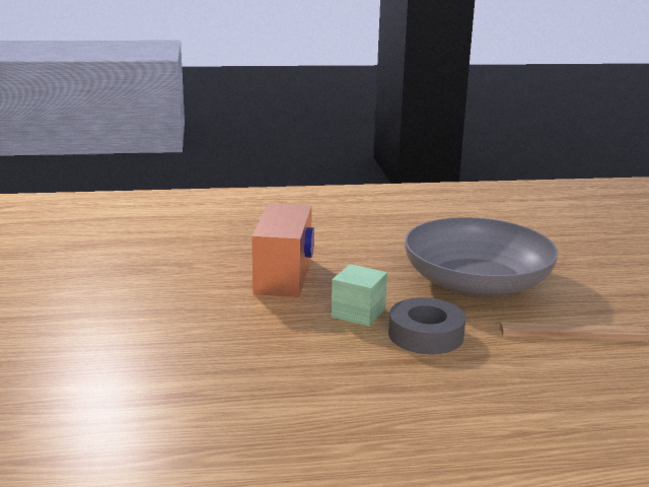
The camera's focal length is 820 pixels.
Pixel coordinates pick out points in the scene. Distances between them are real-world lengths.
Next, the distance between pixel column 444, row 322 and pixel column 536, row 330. ~8.0cm
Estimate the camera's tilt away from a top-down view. ~67°
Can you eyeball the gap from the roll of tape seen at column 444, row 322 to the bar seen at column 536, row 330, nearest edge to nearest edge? ~3.2cm
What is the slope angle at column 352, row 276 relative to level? ~0°
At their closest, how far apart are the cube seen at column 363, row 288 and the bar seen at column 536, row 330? ~9.9cm
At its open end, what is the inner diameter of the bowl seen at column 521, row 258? ~13.5cm
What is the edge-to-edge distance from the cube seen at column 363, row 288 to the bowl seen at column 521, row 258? ~3.8cm
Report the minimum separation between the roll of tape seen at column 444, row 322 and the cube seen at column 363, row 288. ~1.6cm
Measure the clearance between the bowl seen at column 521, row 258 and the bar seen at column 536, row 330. ~3.1cm
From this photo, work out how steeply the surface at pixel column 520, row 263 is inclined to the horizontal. ~32°
